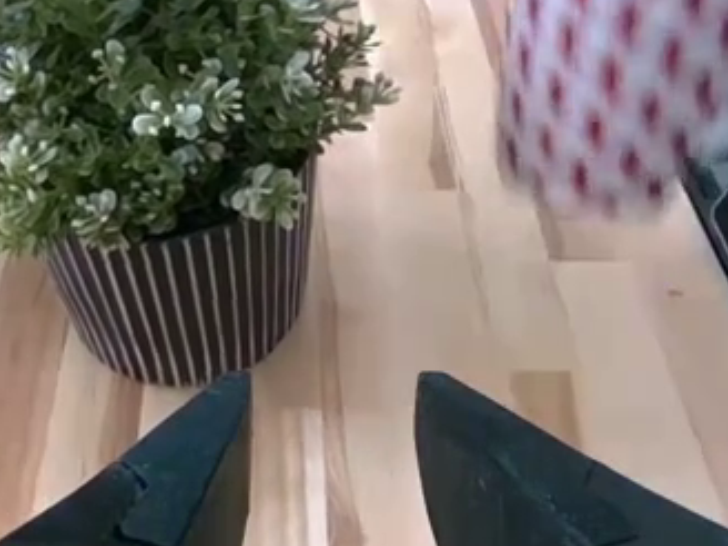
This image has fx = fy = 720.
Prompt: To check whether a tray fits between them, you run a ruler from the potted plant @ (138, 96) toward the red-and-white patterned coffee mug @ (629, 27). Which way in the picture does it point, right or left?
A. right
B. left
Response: A.

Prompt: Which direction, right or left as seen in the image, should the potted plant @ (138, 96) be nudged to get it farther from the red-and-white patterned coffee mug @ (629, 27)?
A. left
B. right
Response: A.

